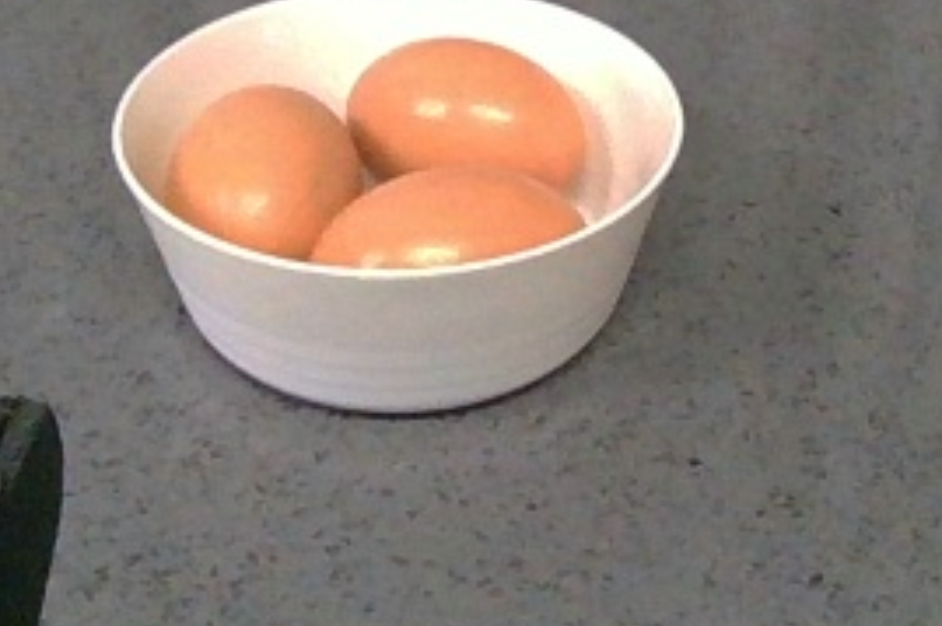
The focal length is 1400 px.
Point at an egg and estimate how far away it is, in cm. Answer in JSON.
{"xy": [467, 110], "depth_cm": 31.3}
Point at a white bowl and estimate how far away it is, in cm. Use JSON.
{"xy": [400, 326], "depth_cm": 25.4}
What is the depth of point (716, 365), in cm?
29.5
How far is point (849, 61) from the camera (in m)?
0.417
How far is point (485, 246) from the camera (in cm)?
26.1
